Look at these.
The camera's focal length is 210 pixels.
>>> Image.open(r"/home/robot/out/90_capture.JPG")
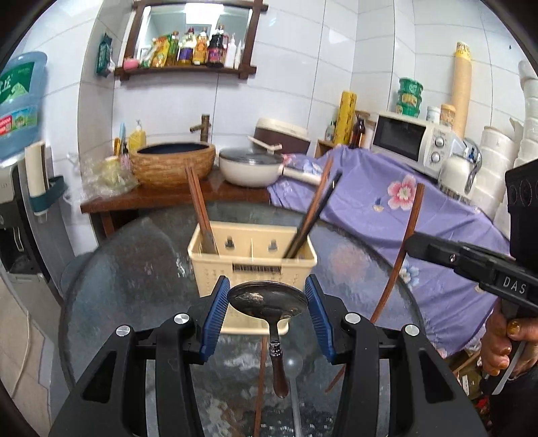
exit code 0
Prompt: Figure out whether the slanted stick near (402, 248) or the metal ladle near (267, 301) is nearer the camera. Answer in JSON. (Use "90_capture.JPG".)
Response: {"estimate": "metal ladle"}

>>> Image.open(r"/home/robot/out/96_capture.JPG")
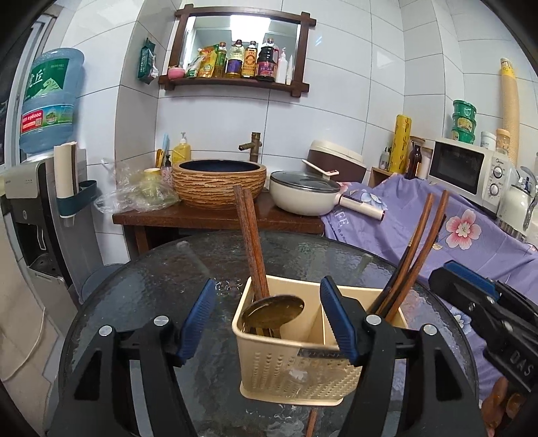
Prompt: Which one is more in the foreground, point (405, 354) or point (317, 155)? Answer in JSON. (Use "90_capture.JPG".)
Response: {"estimate": "point (405, 354)"}

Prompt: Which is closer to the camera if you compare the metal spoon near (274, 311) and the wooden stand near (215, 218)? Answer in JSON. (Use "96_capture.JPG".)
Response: {"estimate": "metal spoon"}

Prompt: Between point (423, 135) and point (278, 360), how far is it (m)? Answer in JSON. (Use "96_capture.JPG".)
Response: {"estimate_m": 1.323}

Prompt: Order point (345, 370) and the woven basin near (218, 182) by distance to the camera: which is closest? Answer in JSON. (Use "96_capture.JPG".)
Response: {"estimate": "point (345, 370)"}

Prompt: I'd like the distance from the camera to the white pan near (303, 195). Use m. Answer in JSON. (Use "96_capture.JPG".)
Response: {"estimate_m": 0.699}

